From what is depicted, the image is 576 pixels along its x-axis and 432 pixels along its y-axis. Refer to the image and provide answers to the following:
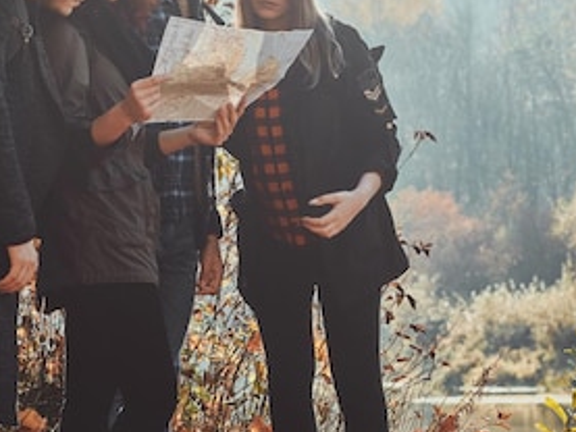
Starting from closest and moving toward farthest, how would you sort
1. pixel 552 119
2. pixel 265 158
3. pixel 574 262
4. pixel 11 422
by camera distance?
pixel 11 422
pixel 265 158
pixel 574 262
pixel 552 119

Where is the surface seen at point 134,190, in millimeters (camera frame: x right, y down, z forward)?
(-367, -62, 3676)

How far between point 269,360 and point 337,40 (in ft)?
3.07

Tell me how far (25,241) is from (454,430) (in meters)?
3.53

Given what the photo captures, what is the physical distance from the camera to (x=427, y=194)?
44367mm

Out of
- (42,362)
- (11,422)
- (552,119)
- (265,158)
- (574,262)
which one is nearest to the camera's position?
(11,422)

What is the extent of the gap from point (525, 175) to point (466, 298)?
9529 millimetres

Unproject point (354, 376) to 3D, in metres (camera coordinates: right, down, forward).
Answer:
(0.19, 0.46, 4.33)

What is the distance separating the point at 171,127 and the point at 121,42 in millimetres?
284

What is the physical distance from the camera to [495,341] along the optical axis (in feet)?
89.3

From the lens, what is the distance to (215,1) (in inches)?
283

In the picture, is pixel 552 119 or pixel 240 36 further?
pixel 552 119

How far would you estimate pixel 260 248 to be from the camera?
4357mm

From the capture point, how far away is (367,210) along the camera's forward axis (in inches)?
171

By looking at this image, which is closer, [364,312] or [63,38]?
[63,38]

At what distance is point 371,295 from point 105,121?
3.61ft

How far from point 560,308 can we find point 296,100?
23.0m

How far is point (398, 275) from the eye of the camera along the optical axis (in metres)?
4.43

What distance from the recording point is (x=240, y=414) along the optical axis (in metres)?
7.03

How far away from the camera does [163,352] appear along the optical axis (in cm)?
364

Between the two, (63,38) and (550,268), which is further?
(550,268)

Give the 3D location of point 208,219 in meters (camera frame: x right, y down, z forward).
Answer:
(-0.22, 0.01, 4.26)

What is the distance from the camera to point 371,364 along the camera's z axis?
435 centimetres
